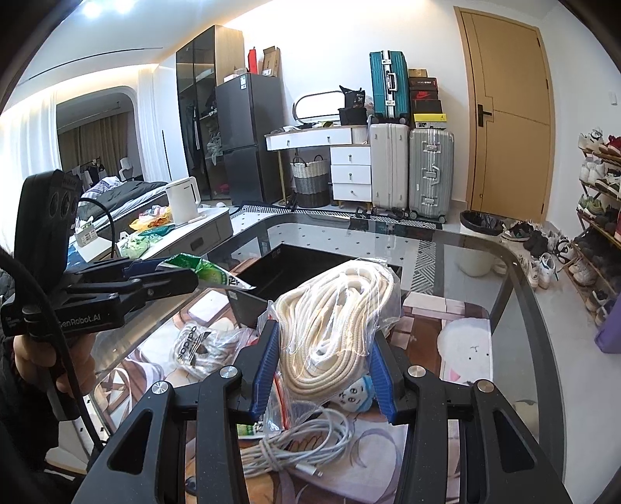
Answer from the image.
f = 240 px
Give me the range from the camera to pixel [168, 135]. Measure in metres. About 2.39 m
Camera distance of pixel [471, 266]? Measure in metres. About 0.41 m
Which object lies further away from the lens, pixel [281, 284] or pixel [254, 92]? Pixel [254, 92]
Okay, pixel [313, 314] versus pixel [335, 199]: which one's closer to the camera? Pixel [313, 314]
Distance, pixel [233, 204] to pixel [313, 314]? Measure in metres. About 2.74 m
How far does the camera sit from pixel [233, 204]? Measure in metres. About 2.54 m
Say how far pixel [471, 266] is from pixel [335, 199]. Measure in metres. About 1.76 m
